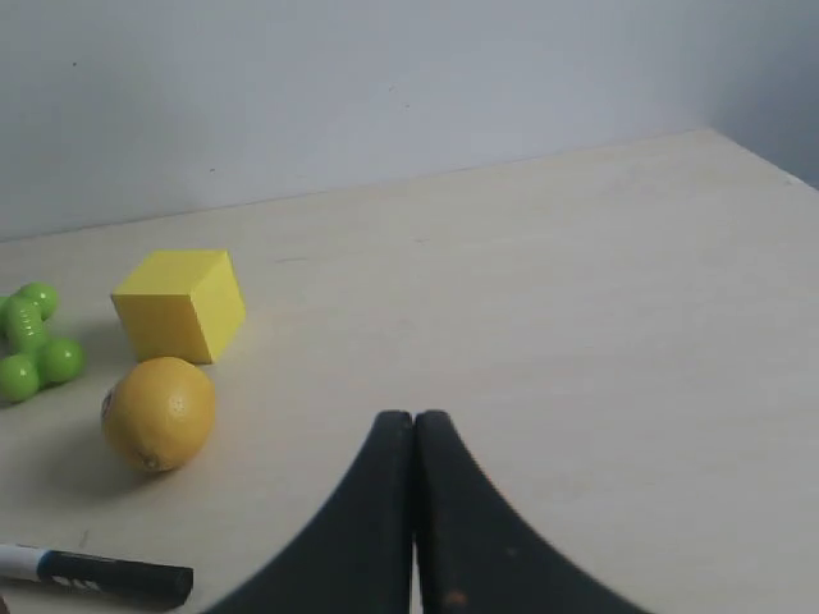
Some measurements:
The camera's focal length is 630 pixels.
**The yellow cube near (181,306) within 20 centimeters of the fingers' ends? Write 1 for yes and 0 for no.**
0

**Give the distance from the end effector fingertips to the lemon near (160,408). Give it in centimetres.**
25.5 centimeters

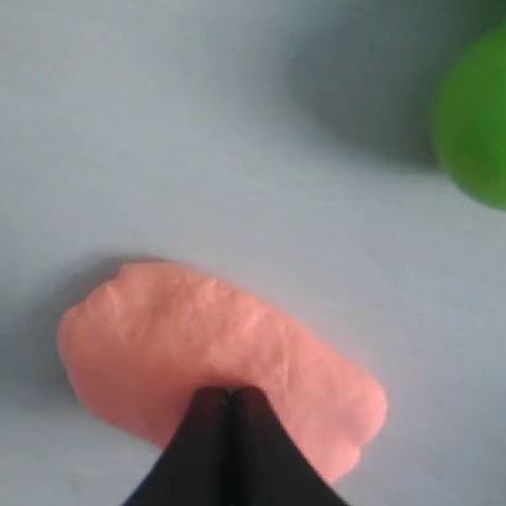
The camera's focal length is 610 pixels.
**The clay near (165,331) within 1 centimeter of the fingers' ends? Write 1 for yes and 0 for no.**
0

